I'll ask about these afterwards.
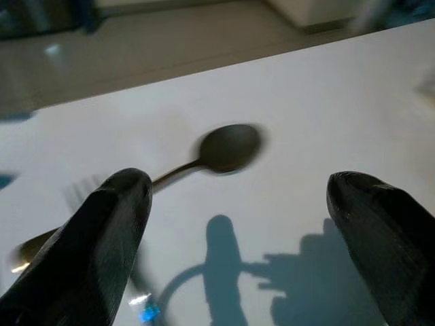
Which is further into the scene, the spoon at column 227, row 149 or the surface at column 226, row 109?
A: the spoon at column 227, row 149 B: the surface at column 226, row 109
B
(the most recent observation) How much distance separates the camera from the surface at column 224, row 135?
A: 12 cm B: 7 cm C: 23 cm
C
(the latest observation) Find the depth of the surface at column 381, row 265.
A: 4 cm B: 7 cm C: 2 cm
B
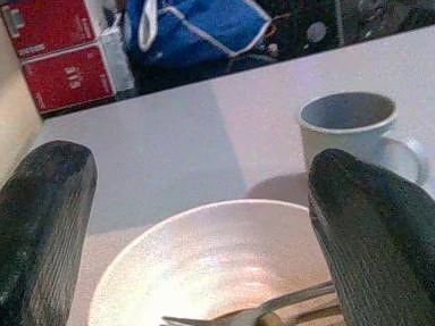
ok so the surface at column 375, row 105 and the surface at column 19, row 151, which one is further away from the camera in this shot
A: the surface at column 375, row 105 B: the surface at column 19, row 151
B
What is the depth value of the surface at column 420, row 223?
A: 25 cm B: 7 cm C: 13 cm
B
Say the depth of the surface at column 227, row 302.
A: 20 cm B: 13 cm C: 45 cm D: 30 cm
D
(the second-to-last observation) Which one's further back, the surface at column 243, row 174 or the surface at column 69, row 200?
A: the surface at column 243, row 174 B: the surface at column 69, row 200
A
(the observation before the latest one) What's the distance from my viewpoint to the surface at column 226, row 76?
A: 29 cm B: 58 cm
A
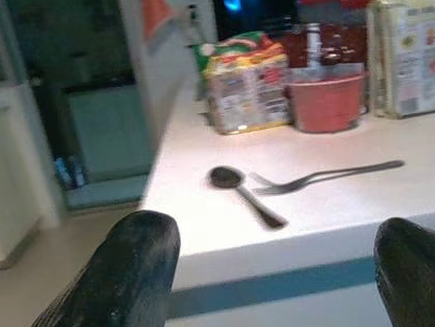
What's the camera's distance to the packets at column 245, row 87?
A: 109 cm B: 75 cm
B
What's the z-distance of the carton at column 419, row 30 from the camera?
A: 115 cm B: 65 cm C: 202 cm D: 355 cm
B
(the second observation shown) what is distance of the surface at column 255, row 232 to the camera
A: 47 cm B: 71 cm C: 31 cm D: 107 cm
C
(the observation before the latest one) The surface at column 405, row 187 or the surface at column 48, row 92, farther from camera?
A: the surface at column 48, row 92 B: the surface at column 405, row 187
A
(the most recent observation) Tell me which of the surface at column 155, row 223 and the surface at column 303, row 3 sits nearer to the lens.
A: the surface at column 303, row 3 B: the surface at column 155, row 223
B
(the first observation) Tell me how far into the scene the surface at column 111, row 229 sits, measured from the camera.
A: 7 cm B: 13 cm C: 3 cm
A
